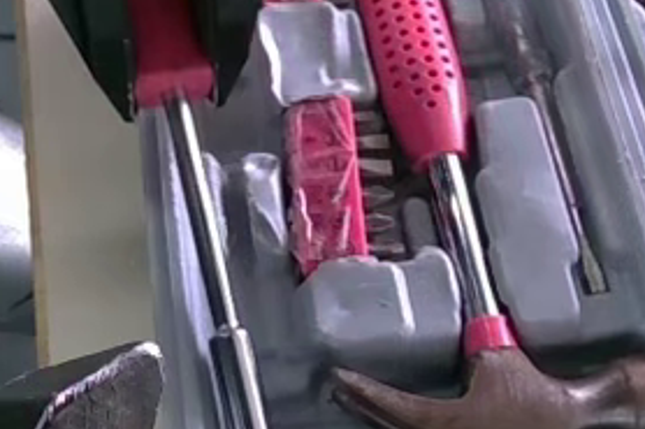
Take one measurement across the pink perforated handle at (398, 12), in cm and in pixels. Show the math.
True span ~ 2.2 cm
Endpoints: (362, 22), (441, 2)
Span in pixels = sqrt((441 - 362)**2 + (22 - 2)**2) = 81 px
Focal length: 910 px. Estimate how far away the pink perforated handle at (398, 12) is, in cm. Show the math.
Distance from the camera = focal length * true span / span in pixels = 910 * 2.2 / 81 = 24.7 cm
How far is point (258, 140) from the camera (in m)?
0.233
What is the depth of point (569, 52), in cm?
23.7
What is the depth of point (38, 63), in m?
0.254
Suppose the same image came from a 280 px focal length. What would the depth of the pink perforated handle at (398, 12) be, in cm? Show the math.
Distance from the camera = focal length * true span / span in pixels = 280 * 2.2 / 81 = 7.6 cm
